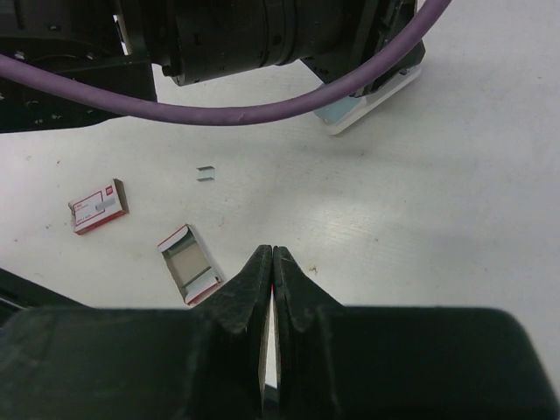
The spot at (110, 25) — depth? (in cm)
Roughly 15.2 centimetres from the viewpoint.
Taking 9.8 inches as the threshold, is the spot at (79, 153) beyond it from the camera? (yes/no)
yes
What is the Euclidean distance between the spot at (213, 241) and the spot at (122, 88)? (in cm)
About 20.6 centimetres.
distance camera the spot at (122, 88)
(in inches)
6.1 inches or so.
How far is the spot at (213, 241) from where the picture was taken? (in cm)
34.1 centimetres.
